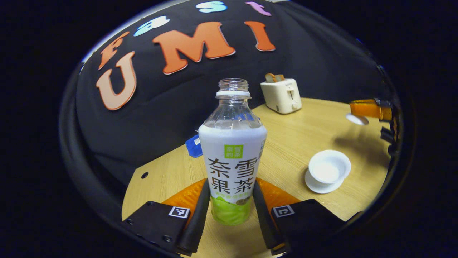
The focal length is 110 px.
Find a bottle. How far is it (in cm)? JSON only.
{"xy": [233, 132], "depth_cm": 7.8}
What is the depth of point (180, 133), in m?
0.395
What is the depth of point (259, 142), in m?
0.083
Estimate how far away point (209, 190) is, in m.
0.115
